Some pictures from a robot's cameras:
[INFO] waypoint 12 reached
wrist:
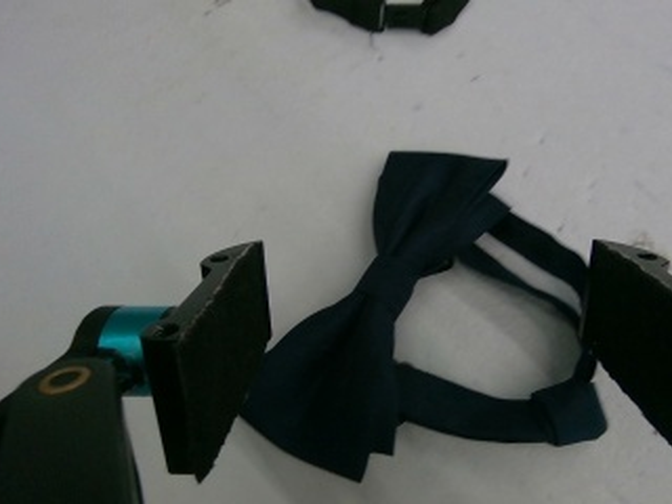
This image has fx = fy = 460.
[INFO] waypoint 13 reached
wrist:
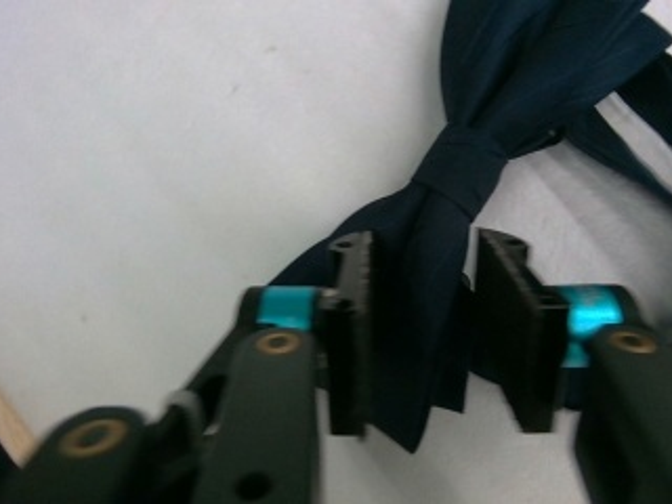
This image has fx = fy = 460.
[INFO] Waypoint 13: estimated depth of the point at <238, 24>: 12.6 centimetres.
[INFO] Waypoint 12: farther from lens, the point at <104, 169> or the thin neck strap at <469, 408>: The point at <104, 169>.
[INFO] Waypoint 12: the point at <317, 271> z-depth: 17.2 centimetres.
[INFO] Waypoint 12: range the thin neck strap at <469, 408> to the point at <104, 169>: 16.7 centimetres.
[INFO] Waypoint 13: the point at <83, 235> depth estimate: 12.8 centimetres.
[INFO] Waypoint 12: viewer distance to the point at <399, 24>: 20.9 centimetres.
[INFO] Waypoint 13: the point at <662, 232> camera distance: 10.7 centimetres.
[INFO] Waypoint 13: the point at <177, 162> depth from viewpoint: 12.6 centimetres.
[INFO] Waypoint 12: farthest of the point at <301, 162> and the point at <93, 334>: The point at <301, 162>.
